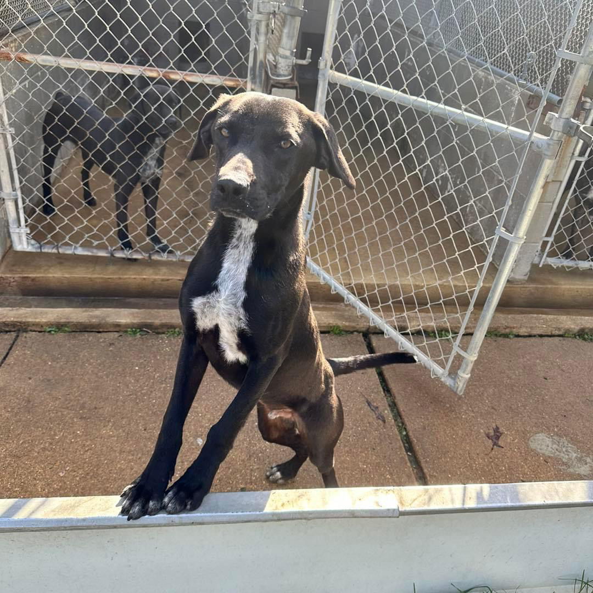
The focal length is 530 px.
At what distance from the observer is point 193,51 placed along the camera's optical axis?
25.3 ft

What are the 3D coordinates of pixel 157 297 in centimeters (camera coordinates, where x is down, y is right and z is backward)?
(1, -92, -348)

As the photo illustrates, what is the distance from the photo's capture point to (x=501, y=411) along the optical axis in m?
2.83

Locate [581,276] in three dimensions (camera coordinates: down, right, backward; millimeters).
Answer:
(-148, 2108, -3902)

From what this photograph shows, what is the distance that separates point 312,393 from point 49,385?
1463 mm

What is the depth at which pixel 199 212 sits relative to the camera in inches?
168

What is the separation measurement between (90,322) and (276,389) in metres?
1.58

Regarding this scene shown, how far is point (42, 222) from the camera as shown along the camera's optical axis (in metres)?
3.81

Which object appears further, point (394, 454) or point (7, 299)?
point (7, 299)

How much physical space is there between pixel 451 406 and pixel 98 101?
5.40 m

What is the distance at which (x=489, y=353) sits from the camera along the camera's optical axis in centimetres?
326

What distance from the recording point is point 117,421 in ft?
8.14

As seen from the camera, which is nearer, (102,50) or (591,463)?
(591,463)

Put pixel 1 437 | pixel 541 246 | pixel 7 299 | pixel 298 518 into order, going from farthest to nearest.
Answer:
pixel 541 246 > pixel 7 299 > pixel 1 437 > pixel 298 518

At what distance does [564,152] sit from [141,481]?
3.03 meters

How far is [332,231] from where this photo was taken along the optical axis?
3.76m

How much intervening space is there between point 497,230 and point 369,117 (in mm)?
5032

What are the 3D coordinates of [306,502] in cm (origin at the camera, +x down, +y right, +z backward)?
(62, 3, -159)

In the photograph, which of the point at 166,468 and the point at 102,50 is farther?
the point at 102,50

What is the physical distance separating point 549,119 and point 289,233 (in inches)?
45.4

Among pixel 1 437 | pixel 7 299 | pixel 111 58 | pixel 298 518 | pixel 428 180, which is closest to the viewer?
pixel 298 518

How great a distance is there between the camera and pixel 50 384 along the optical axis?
105 inches

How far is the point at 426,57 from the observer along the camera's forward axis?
5.35m
